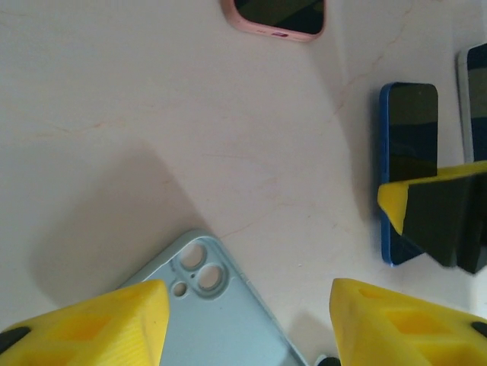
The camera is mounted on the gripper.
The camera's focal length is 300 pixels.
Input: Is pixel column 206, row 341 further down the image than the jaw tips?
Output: yes
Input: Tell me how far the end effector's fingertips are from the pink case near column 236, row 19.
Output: 14.5 cm
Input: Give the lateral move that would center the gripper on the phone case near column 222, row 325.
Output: left: 1.5 cm
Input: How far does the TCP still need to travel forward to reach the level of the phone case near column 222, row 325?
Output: 5.6 cm
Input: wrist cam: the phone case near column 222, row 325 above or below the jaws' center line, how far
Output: down: 8.5 cm
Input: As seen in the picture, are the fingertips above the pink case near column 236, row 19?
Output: no
